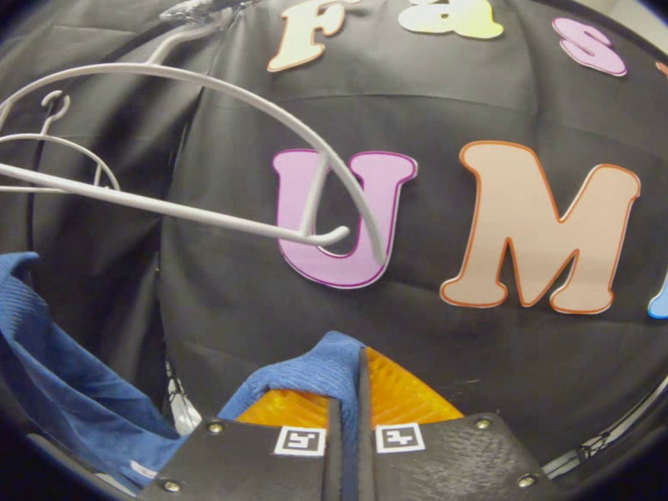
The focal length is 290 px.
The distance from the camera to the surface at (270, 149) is 22.5 inches.
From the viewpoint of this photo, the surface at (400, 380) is 4.0 inches away.
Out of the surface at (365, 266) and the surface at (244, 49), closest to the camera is the surface at (365, 266).
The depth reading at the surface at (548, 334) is 14.2 inches.
